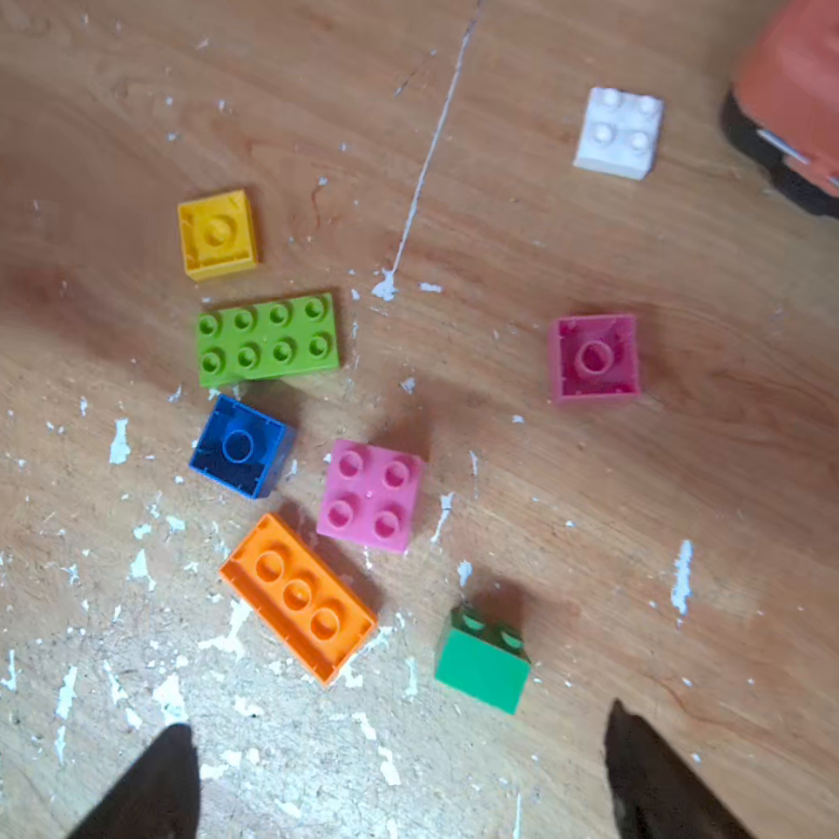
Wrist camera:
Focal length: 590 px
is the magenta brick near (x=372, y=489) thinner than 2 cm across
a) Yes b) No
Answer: b
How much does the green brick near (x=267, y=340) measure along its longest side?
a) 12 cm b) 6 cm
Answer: b
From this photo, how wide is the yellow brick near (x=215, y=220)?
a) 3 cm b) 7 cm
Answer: a
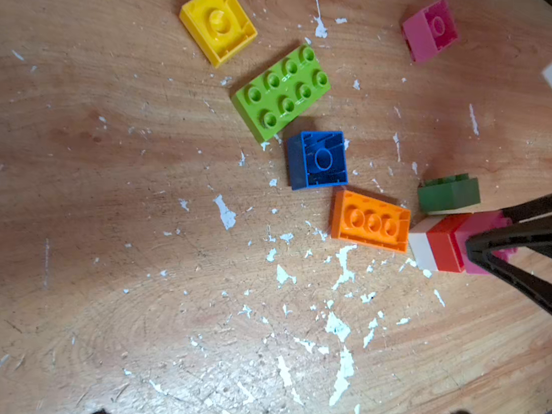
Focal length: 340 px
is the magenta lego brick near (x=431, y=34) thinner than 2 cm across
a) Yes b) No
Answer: b
